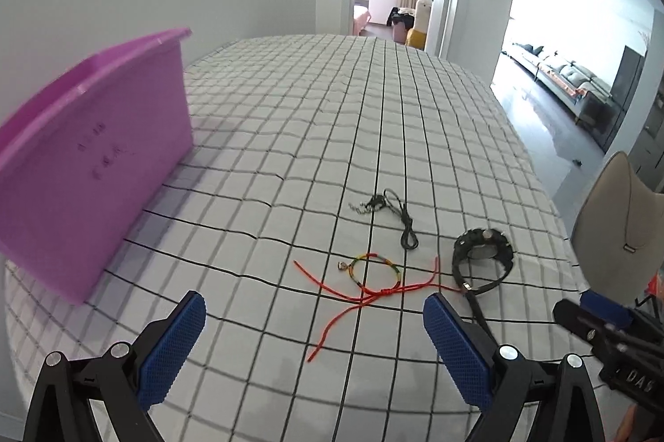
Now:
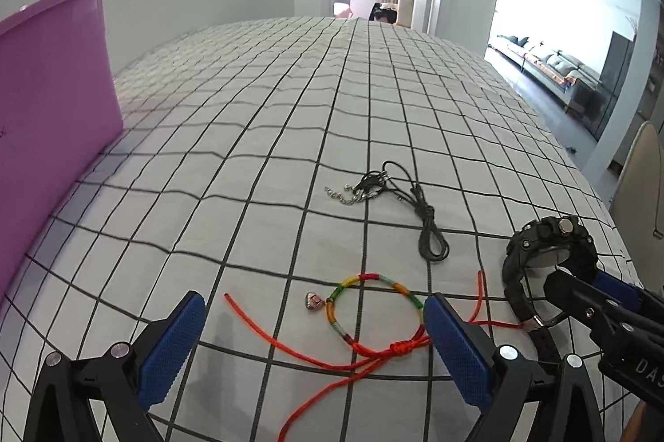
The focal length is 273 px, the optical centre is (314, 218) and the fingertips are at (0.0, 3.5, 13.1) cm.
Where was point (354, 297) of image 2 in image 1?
[363, 264]
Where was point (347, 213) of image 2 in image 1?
[361, 219]
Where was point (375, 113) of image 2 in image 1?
[384, 148]
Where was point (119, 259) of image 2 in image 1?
[219, 242]
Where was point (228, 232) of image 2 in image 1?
[293, 228]
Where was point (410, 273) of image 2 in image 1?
[395, 254]
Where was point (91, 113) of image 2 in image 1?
[175, 134]
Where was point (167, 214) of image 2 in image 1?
[250, 214]
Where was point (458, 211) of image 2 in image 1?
[429, 221]
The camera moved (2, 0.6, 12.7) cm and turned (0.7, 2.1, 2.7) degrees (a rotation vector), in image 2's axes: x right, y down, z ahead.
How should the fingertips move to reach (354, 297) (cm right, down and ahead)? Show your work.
Same point in image 1: (363, 264)
Lens distortion: small
Without the rotation = (363, 264) rotated by (-0.7, -2.1, -2.7) degrees = (355, 265)
Shift in y = 265 − 297 = -32 px
Pixels from centre = 265 − 218 = 47 px
Depth = (focal length × move down − pixels from centre × move ahead) ÷ shift = (273 × 0.6 − 47 × 12.7) ÷ (-32) = (163.8 − 596.9) ÷ (-32) = -433.1 ÷ (-32) = 13.5 cm
Right of the camera ≈ 2.0 cm
Down from the camera ≈ 4.1 cm
From the fingertips = (right, down, depth) − fingertips = (2.0, 4.1, 13.5) − (0.0, 3.5, 13.1) = (2.0, 0.6, 0.4) cm
Would closing now pinch that exact spot? maybe
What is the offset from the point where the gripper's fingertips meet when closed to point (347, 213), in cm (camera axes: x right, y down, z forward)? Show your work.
Same point in image 1: (361, 219)
Lens distortion: small
Without the rotation = (361, 219) rotated by (-0.7, -2.1, -2.7) degrees = (351, 220)
Shift in y = 220 − 213 = 7 px, too small to triangulate
Estimated depth ≈ 17.3 cm
Right of the camera = (x − centre x) × depth ÷ focal length = (347 − 314) × 17.3 ÷ 273 = 2.1 cm
Down from the camera = (y − centre y) × depth ÷ focal length = (213 − 218) × 17.3 ÷ 273 = -0.3 cm
From the fingertips = (right, down, depth) − fingertips = (2.1, -0.3, 17.3) − (0.0, 3.5, 13.1) = (2.1, -3.8, 4.2) cm
Would closing now pinch that exact spot? no
